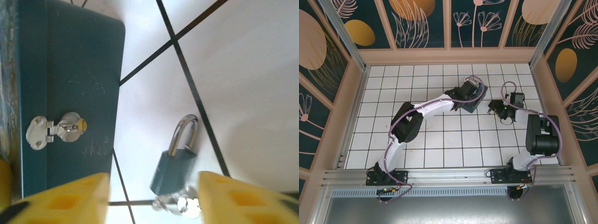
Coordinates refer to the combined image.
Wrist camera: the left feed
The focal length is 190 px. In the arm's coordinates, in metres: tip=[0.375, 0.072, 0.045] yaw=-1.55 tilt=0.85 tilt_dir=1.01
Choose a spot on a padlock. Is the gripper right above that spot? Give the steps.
Padlock: at (174, 164)
Spot straight below the gripper: (182, 169)
Offset right in the image ≈ -0.003 m
Offset up in the image ≈ 0.003 m
Image right, in the arm's axes = (cos(yaw), sin(yaw)) = (cos(-1.55), sin(-1.55)) = (0.021, -1.000)
Image up, in the arm's axes = (-sin(yaw), cos(yaw)) = (1.000, 0.021)
Move = offset right × image right + offset up × image up = -0.003 × (0.021, -1.000) + 0.003 × (1.000, 0.021) = (0.003, 0.003) m
Goal = tip + move = (0.375, 0.072) + (0.003, 0.003) = (0.378, 0.075) m
Length of the move = √(0.003² + 0.003²) = 0.004 m
Lined up (within 0.02 m)? 0.004 < 0.02, so yes
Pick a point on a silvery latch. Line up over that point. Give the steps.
Silvery latch: at (55, 131)
Spot straight below the gripper: (182, 169)
Offset right in the image ≈ -0.072 m
Offset up in the image ≈ 0.022 m
Image right, in the arm's axes = (cos(yaw), sin(yaw)) = (cos(-1.55), sin(-1.55)) = (0.021, -1.000)
Image up, in the arm's axes = (-sin(yaw), cos(yaw)) = (1.000, 0.021)
Move = offset right × image right + offset up × image up = -0.072 × (0.021, -1.000) + 0.022 × (1.000, 0.021) = (0.020, 0.072) m
Goal = tip + move = (0.375, 0.072) + (0.020, 0.072) = (0.395, 0.144) m
Length of the move = √(0.020² + 0.072²) = 0.075 m
Already lined up (within 0.02 m)? 0.075 ≥ 0.02, so no
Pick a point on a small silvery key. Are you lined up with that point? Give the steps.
Small silvery key: at (186, 205)
Spot straight below the gripper: (182, 169)
Offset right in the image ≈ -0.004 m
Offset up in the image ≈ -0.028 m
Image right, in the arm's axes = (cos(yaw), sin(yaw)) = (cos(-1.55), sin(-1.55)) = (0.021, -1.000)
Image up, in the arm's axes = (-sin(yaw), cos(yaw)) = (1.000, 0.021)
Move = offset right × image right + offset up × image up = -0.004 × (0.021, -1.000) + (-0.028) × (1.000, 0.021) = (-0.028, 0.003) m
Goal = tip + move = (0.375, 0.072) + (-0.028, 0.003) = (0.347, 0.075) m
Length of the move = √((-0.028)² + 0.003²) = 0.028 m
Lined up (within 0.02 m)? 0.028 ≥ 0.02, so no
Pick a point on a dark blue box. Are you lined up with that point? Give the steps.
Dark blue box: at (70, 70)
Spot straight below the gripper: (182, 169)
Offset right in the image ≈ -0.065 m
Offset up in the image ≈ 0.064 m
Image right, in the arm's axes = (cos(yaw), sin(yaw)) = (cos(-1.55), sin(-1.55)) = (0.021, -1.000)
Image up, in the arm's axes = (-sin(yaw), cos(yaw)) = (1.000, 0.021)
Move = offset right × image right + offset up × image up = -0.065 × (0.021, -1.000) + 0.064 × (1.000, 0.021) = (0.063, 0.066) m
Goal = tip + move = (0.375, 0.072) + (0.063, 0.066) = (0.438, 0.138) m
Length of the move = √(0.063² + 0.066²) = 0.091 m
Lined up (within 0.02 m)? 0.091 ≥ 0.02, so no
